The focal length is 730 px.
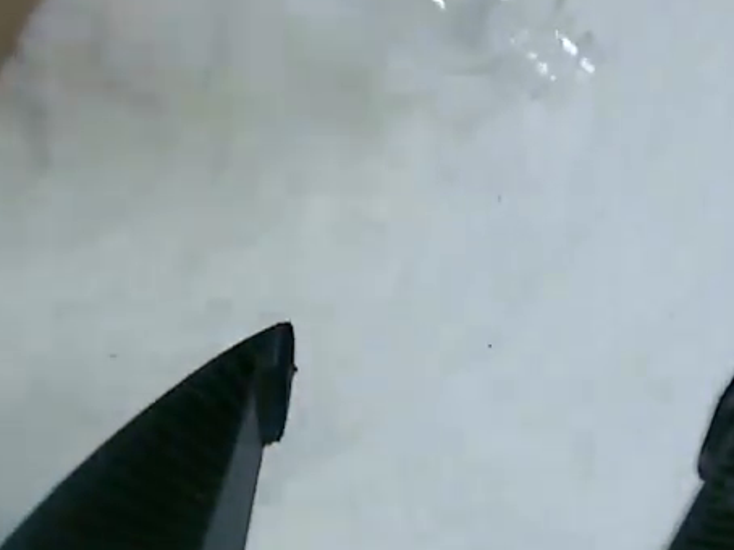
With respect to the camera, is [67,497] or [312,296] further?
[312,296]

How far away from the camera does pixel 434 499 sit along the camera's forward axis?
216 millimetres

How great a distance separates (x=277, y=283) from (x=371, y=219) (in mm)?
32

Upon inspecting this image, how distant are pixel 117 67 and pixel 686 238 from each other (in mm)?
165

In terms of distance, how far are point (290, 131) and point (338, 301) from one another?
0.05 m

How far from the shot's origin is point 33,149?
0.623 ft

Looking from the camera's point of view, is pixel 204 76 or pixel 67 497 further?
pixel 204 76

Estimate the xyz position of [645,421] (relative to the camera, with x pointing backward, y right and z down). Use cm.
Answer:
(-21.9, 8.3, 4.3)

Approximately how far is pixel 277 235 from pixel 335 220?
1.7 centimetres

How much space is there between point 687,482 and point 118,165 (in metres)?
0.19

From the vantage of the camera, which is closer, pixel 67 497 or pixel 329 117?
pixel 67 497

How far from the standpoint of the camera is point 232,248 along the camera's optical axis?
0.654ft

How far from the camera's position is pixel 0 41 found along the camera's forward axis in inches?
6.92

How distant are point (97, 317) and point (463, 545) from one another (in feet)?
0.41

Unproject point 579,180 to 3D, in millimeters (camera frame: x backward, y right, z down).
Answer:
(-208, 60, -27)

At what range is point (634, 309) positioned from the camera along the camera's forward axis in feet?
0.70

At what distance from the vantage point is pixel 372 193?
0.20 meters

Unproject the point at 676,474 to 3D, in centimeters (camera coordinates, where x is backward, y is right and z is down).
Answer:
(-22.2, 9.3, 6.0)

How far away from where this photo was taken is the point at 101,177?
7.60 inches

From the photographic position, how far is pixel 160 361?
202mm

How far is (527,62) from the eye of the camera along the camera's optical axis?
0.664ft
